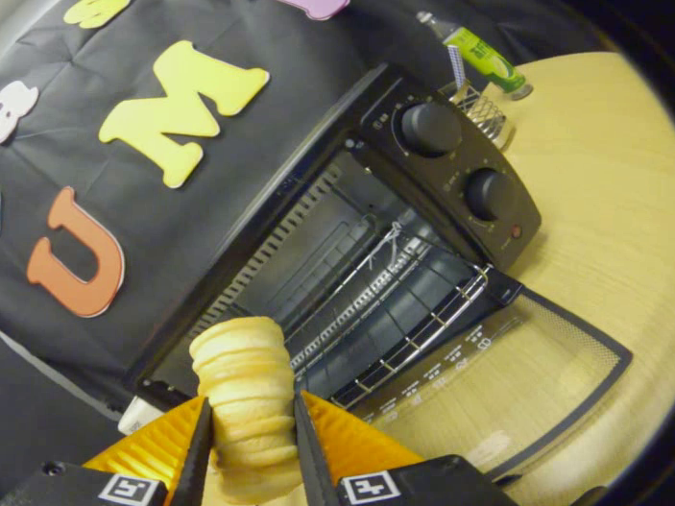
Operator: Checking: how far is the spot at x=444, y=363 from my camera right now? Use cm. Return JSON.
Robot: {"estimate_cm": 22.0}
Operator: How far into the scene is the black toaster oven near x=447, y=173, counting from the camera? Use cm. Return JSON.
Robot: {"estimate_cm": 16.2}
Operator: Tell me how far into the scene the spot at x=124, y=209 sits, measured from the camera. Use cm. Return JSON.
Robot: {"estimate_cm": 51.7}
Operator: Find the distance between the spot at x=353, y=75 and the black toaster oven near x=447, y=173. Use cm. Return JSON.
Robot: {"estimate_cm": 54.5}
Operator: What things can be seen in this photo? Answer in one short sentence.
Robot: A stack of round, pale yellow pieces between gripper fingers, an open toaster oven, a bottle, a wire holder, a wooden table and colorful letters on a black cloth.
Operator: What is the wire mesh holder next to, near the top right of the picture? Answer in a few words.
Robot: A green-labeled bottle
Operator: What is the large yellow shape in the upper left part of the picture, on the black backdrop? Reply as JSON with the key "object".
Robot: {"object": "letter M"}
